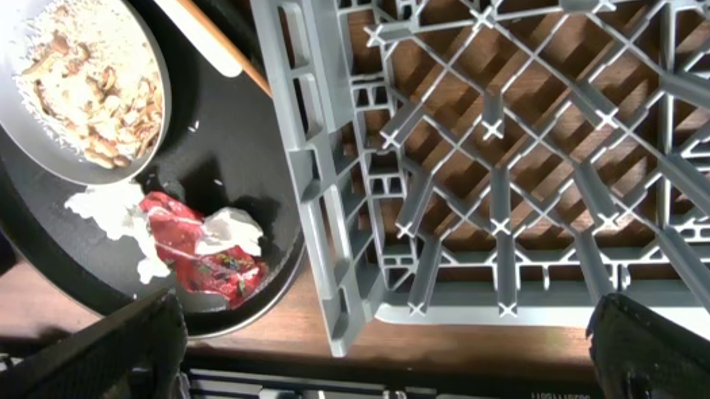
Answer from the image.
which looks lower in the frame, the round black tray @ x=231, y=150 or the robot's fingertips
The robot's fingertips

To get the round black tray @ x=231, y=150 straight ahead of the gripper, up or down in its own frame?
Down

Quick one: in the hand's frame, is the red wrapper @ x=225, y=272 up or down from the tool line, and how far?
Down by 18.0 cm

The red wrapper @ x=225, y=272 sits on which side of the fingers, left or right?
Left

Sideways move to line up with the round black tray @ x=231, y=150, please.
Left by 13.2 cm

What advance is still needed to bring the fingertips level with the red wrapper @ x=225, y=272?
23.1 cm

